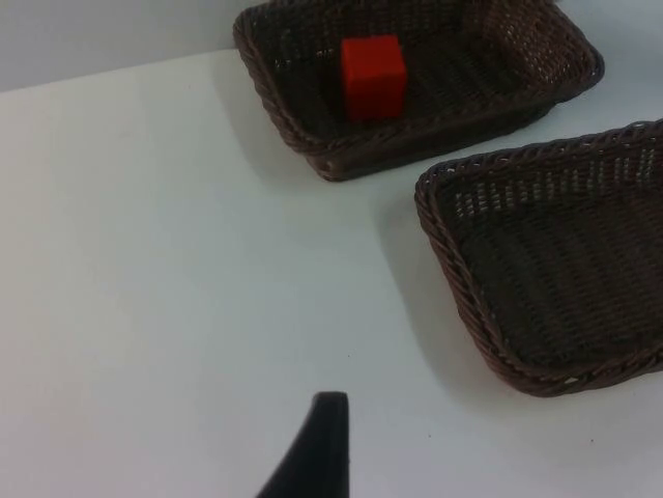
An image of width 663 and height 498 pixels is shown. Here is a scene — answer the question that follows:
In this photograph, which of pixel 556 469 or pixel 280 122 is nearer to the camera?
pixel 556 469

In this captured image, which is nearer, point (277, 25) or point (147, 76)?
point (277, 25)

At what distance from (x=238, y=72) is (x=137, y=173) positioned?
0.156 meters

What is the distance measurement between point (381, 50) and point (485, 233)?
0.181 meters

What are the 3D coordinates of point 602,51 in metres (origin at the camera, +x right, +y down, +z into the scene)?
(0.278, -0.218, 0.670)

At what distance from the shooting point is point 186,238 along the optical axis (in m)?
0.516

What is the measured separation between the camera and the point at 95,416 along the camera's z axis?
431mm

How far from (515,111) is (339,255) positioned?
0.188 m

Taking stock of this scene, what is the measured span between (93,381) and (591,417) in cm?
34.6

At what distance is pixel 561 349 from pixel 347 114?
273 millimetres

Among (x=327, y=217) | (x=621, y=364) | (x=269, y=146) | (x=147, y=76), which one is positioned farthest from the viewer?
(x=147, y=76)

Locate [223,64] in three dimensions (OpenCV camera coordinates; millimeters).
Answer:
(-112, -194, 635)

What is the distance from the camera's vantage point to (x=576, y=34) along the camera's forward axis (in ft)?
1.869

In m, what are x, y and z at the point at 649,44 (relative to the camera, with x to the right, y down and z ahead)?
(0.332, -0.229, 0.679)

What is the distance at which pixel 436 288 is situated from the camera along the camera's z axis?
497 millimetres

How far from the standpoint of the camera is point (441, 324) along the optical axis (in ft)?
1.576

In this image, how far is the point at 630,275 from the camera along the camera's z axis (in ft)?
1.622

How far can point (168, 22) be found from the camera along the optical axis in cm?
60.0

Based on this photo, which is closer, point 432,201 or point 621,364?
point 621,364

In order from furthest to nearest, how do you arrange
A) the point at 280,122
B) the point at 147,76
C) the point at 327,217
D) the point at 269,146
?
the point at 147,76 > the point at 269,146 > the point at 327,217 > the point at 280,122

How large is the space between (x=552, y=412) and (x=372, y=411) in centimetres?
12.5

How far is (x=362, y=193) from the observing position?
0.549 m

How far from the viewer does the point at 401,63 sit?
53.7 centimetres
